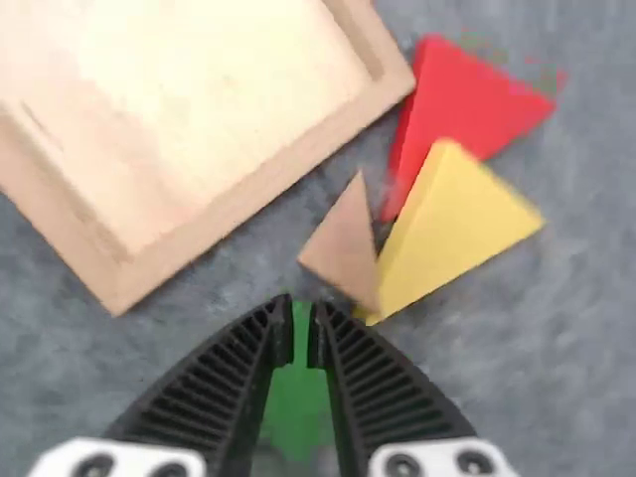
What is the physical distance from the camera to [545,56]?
0.200m

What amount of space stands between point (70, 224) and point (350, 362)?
83 millimetres

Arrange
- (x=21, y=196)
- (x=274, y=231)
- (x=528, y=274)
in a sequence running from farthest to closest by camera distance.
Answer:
(x=528, y=274) → (x=274, y=231) → (x=21, y=196)

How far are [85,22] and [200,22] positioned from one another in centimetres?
3.2

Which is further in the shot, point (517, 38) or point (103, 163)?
point (517, 38)

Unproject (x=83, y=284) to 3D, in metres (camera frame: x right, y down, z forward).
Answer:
(-0.067, 0.013, 0.125)

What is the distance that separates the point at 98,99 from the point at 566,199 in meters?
0.189

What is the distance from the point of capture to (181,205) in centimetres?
13.4

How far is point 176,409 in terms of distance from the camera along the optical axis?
0.087m

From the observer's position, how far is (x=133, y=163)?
0.129 metres

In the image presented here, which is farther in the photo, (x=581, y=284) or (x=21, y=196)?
(x=581, y=284)

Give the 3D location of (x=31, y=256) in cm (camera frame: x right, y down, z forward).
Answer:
(-7.8, 0.5, 11.9)

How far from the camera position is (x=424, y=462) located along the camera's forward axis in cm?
7.1

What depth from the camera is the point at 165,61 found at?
0.438ft

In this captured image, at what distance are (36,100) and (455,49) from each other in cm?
14.1

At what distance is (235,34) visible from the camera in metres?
0.142

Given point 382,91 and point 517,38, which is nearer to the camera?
point 382,91

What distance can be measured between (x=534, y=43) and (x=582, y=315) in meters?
0.124

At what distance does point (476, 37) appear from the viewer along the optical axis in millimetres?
185

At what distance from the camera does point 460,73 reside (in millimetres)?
171

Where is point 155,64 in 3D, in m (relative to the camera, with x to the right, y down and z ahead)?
(-0.050, -0.051, 0.132)

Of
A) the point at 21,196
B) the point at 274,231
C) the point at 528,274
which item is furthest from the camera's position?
the point at 528,274

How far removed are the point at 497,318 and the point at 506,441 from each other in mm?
50
